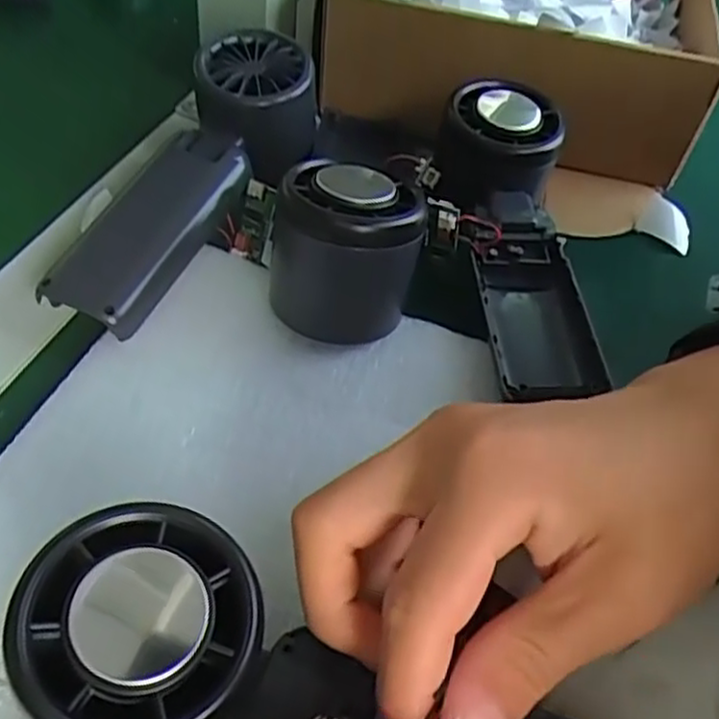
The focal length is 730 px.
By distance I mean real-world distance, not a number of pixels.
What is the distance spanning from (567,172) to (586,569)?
27.4 cm

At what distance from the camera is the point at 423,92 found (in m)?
0.40

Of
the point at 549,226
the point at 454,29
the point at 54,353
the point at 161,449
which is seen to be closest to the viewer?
the point at 161,449

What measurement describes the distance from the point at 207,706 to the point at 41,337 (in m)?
0.18

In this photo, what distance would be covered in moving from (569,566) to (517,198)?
197mm

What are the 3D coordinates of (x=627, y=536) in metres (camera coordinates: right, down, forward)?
(0.062, 0.041, 0.170)

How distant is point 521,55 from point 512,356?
0.17 metres

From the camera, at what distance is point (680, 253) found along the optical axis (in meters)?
0.37

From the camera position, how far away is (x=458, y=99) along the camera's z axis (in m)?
0.33

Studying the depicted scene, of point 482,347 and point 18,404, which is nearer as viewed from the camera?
point 18,404

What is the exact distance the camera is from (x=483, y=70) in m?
0.39

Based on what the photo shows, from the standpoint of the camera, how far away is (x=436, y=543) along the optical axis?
0.545ft

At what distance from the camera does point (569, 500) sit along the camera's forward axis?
0.17 m

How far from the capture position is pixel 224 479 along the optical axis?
24.7cm

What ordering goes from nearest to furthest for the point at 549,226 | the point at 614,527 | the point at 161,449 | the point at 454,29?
the point at 614,527 → the point at 161,449 → the point at 549,226 → the point at 454,29

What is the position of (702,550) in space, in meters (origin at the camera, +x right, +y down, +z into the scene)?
(0.084, 0.047, 0.180)

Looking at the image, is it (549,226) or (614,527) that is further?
(549,226)

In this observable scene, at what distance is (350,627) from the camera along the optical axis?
182mm

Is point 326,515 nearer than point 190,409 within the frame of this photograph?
Yes

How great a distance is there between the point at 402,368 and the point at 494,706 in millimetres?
141

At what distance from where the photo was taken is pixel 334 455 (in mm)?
258

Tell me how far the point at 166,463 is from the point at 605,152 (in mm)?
274

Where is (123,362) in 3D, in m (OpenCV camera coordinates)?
(-0.088, 0.001, 0.272)
